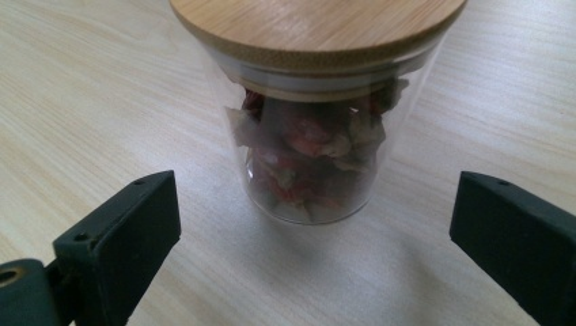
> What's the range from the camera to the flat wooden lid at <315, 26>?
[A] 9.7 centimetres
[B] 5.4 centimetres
B
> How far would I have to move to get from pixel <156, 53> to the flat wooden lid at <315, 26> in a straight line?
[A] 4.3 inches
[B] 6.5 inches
B
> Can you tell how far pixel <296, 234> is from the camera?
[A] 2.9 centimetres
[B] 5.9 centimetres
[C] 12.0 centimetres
C
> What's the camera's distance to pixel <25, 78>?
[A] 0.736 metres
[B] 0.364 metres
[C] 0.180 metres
C
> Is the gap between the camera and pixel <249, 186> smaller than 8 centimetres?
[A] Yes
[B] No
B
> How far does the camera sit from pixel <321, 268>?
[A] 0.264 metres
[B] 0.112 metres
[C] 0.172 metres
B
